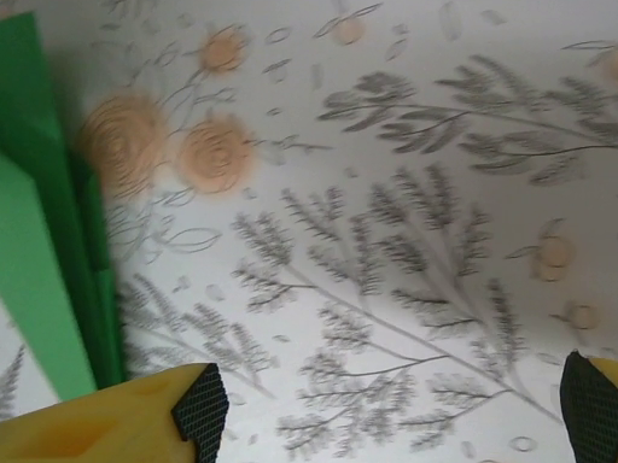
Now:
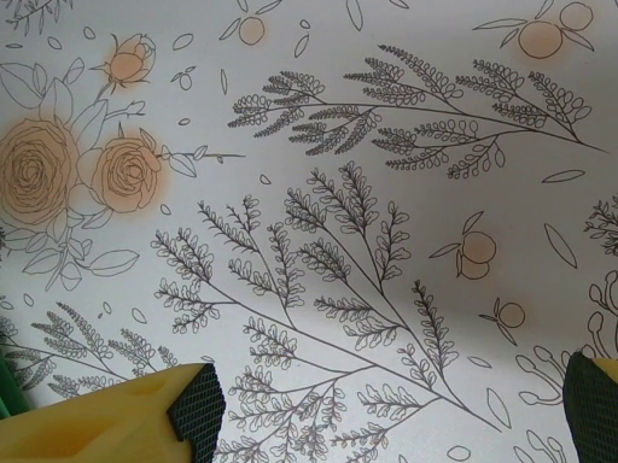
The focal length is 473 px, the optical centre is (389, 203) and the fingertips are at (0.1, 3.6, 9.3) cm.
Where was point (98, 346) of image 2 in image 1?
[172, 319]
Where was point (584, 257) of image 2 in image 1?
out of view
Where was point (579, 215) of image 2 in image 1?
out of view
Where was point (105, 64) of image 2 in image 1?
[199, 51]
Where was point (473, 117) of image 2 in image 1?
[559, 130]
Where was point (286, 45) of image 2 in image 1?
[381, 47]
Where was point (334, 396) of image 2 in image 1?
[405, 381]
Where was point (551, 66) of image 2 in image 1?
out of view
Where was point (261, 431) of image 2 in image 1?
[329, 410]
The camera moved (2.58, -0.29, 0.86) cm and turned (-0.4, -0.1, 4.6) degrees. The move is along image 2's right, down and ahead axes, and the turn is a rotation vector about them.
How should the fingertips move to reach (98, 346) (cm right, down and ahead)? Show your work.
Same point in image 1: (172, 319)
Lens distortion: small
With the camera's turn undone = (172, 319) rotated by (0.4, 0.1, -4.6) degrees = (183, 332)
Disparity in x = 183 - 98 = 85 px
Pixels from centre = 183 - 389 = -206 px
Depth = (focal length * move right - pixels from centre * move ahead) / disparity = (473 * 2.58 - (-206) * 0.86) / 85 = (1220.34 - (-177.16)) / 85 = 1397.5 / 85 = 16.4 cm
Right of the camera ~ -10.2 cm
Down from the camera ~ 5.1 cm
From the fingertips = (right, down, depth) - fingertips = (-10.2, 5.1, 16.4) - (0.1, 3.6, 9.3) = (-10.3, 1.5, 7.1) cm
Between the fingers? no
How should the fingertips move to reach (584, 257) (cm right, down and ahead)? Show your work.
Same point in image 1: out of view, so can't triangulate
Estimated depth ~ 12.5 cm
Right of the camera = (x - centre x) * depth / focal length = (584 - 389) * 12.5 / 473 = 5.2 cm
Down from the camera = (y - centre y) * depth / focal length = (257 - 203) * 12.5 / 473 = 1.4 cm
From the fingertips = (right, down, depth) - fingertips = (5.2, 1.4, 12.5) - (0.1, 3.6, 9.3) = (5.1, -2.2, 3.2) cm
Between the fingers? no
